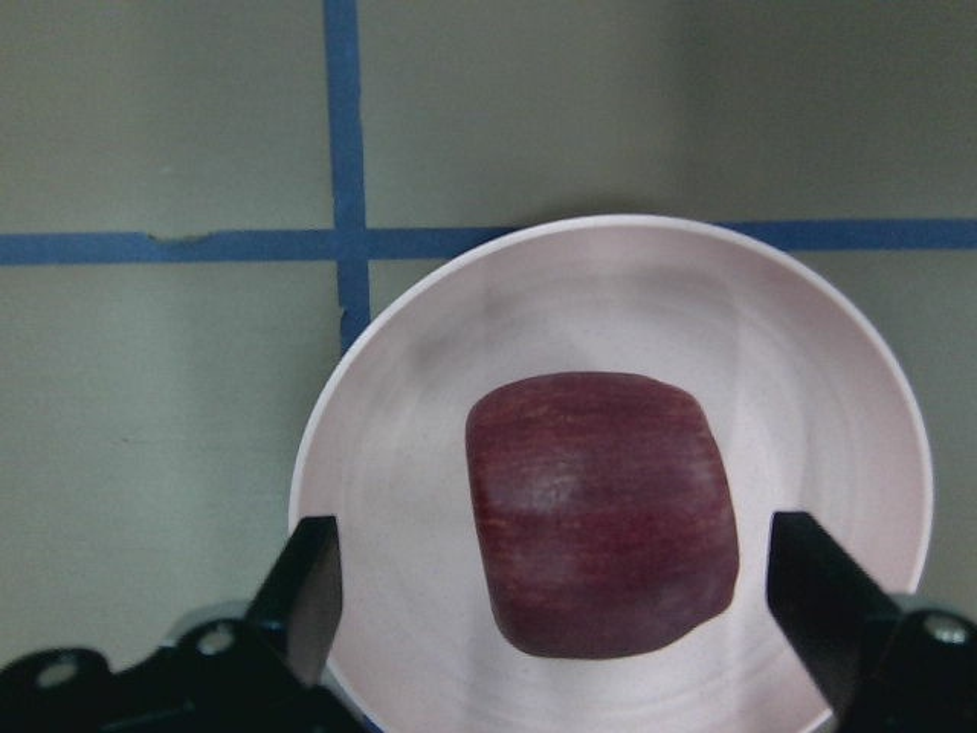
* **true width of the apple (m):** 0.060
